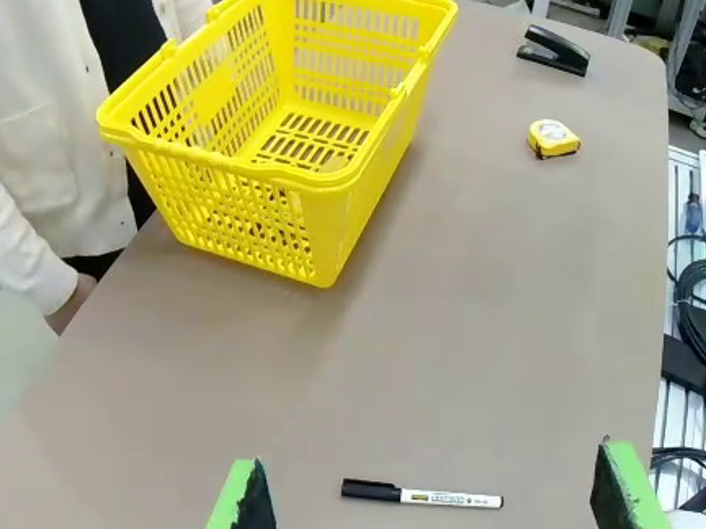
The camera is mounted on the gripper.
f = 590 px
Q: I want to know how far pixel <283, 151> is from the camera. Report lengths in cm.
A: 74.3 cm
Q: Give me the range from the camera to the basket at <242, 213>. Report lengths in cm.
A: 53.6 cm
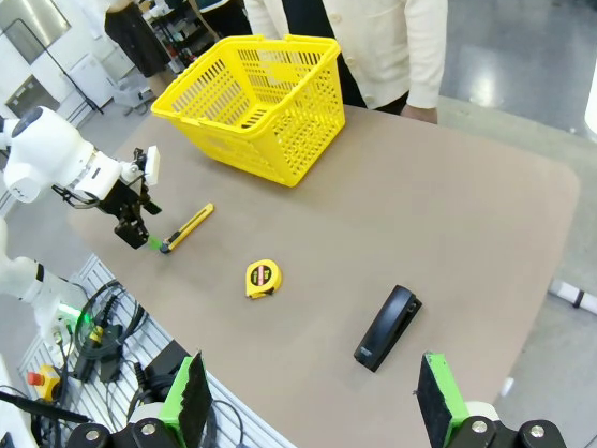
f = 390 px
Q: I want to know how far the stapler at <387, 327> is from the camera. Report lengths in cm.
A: 48.0 cm
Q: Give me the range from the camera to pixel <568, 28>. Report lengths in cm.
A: 202.3 cm
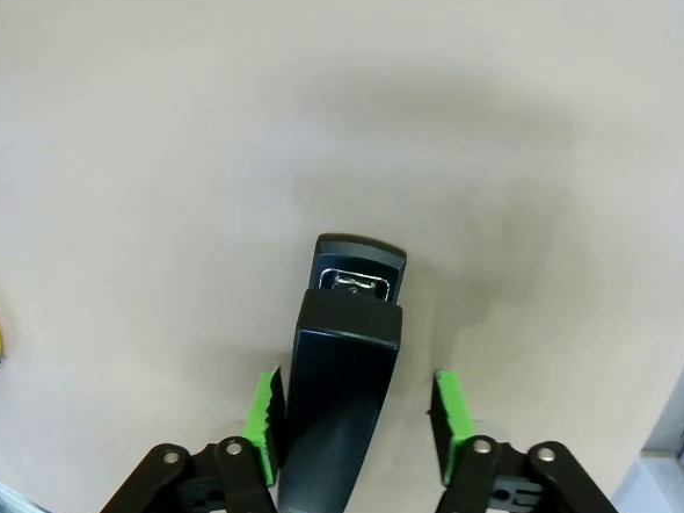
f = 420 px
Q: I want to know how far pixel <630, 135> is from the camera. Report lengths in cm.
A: 13.1 cm
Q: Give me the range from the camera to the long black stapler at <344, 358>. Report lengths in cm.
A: 10.1 cm
